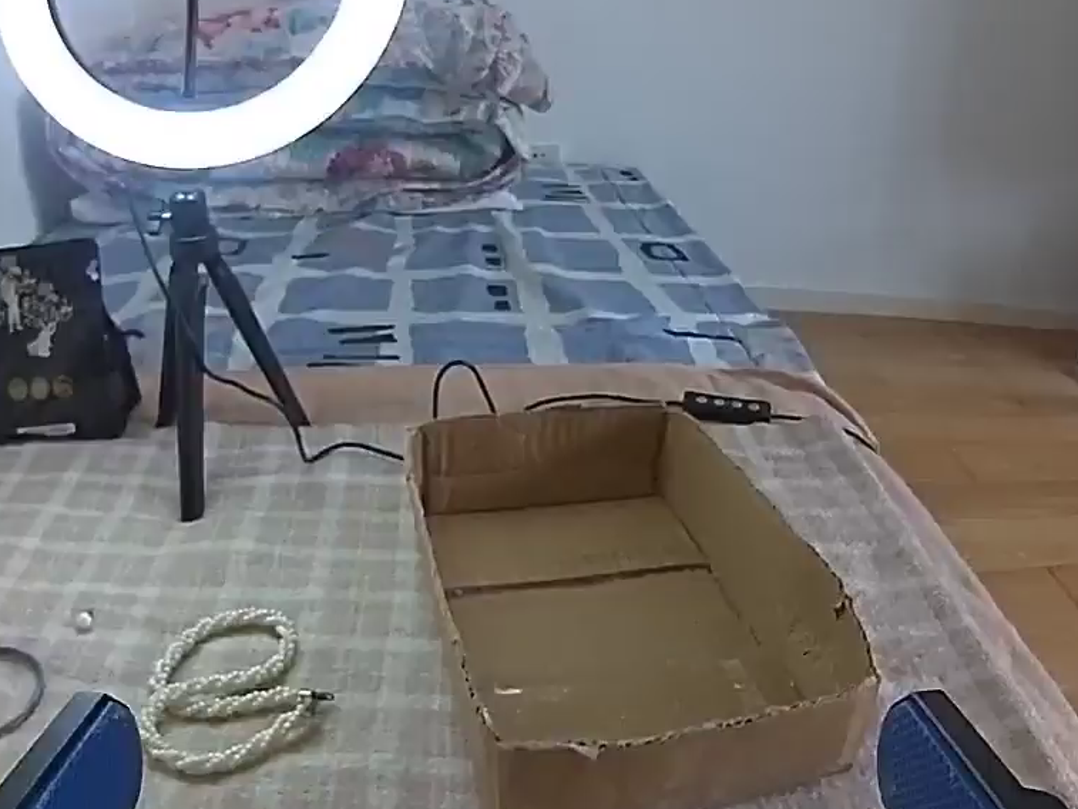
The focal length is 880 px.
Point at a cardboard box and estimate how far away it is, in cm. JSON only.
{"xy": [651, 651], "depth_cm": 41.5}
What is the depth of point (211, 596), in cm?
44.9
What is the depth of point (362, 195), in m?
1.229
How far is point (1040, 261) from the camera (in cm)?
180.6
